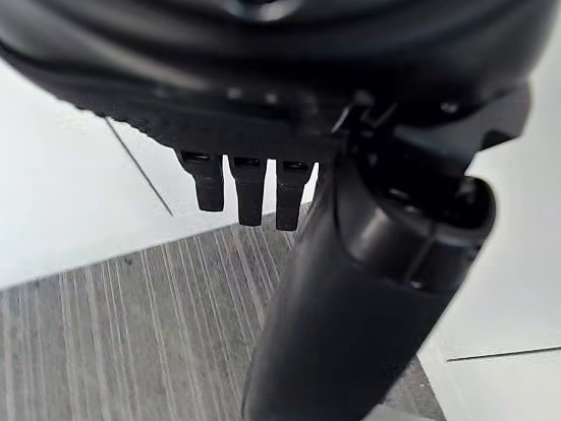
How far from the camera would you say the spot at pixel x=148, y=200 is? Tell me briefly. About 63.3 cm from the camera.
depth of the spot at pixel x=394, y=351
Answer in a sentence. Its depth is about 6.0 cm.
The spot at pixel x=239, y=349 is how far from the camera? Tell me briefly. 65.4 cm.
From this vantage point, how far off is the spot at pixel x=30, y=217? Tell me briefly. Depth: 57.9 cm.
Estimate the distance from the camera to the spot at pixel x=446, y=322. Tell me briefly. 49.8 cm from the camera.
